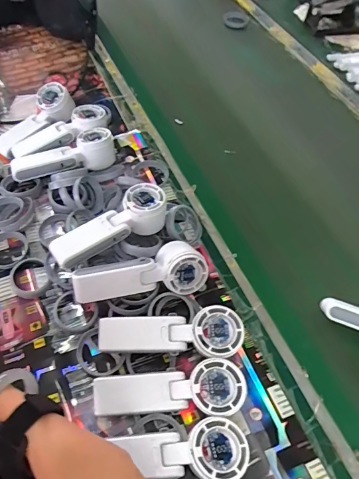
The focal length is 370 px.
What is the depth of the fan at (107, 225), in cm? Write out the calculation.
Edges: (60, 267), (166, 195)
Actual size ~ 17.3 cm
Size in pixels = sqrt((166 - 60)**2 + (267 - 195)**2) = 128 px
Depth = focal length * actual size / size in pixels = 370 * 17.3 / 128 = 50.0 cm
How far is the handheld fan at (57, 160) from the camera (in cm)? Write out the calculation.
Edges: (10, 164), (115, 147)
Actual size ~ 17.6 cm
Size in pixels = sqrt((115 - 10)**2 + (164 - 147)**2) = 106 px
Depth = focal length * actual size / size in pixels = 370 * 17.6 / 106 = 61.4 cm
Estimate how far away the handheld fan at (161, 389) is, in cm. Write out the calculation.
Edges: (93, 387), (247, 387)
Actual size ~ 16.9 cm
Size in pixels = 247 - 93 = 154 px
Depth = focal length * actual size / size in pixels = 370 * 16.9 / 154 = 40.6 cm
